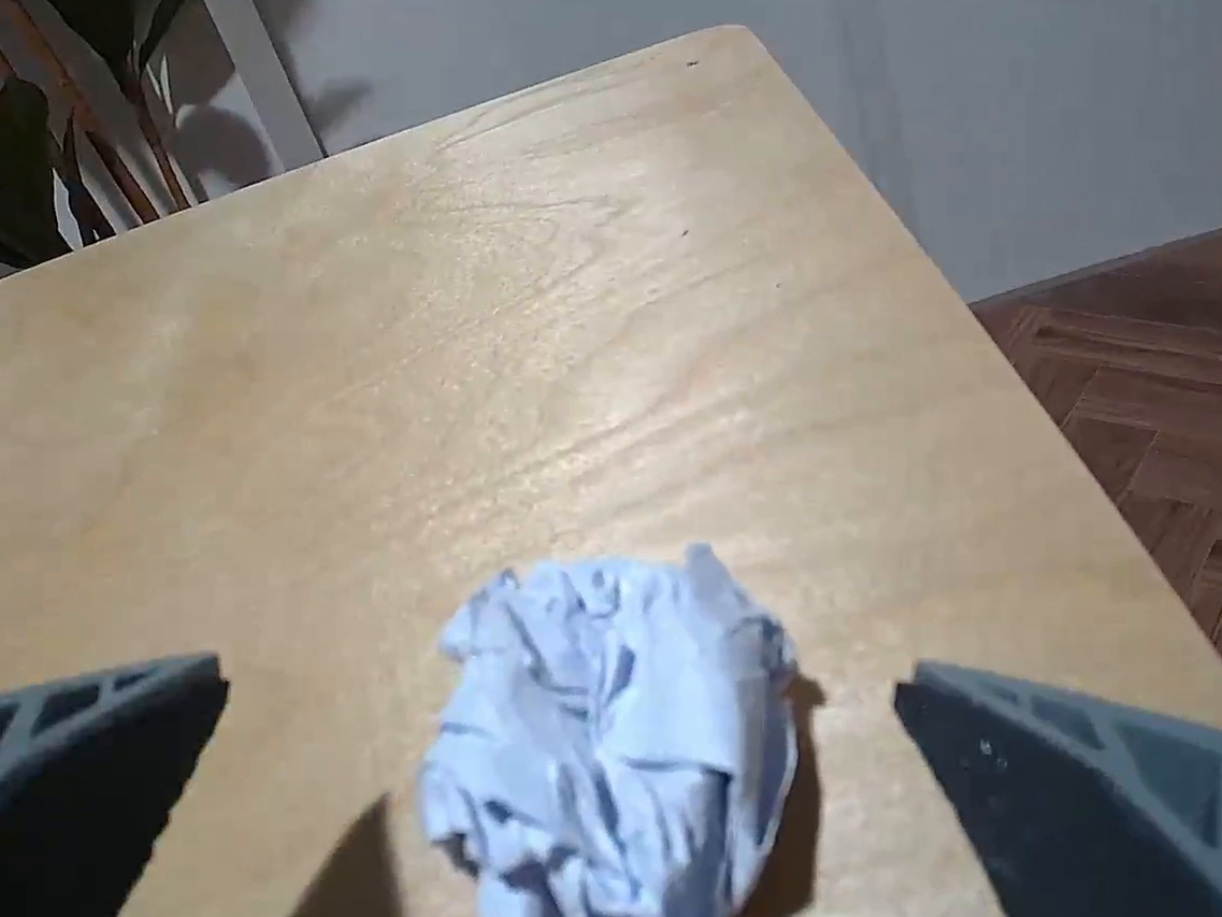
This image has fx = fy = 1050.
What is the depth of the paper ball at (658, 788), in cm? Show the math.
Physical size: about 3.8 cm
Edges: (419, 805), (792, 779)
Apparent size = sqrt((792 - 419)^2 + (805 - 779)^2) = 374 px
Depth = focal length * physical size / apparent size = 1050 * 3.8 / 374 = 10.7 cm
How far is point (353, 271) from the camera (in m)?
0.300
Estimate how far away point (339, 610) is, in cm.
17.5
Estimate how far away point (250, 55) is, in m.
1.365
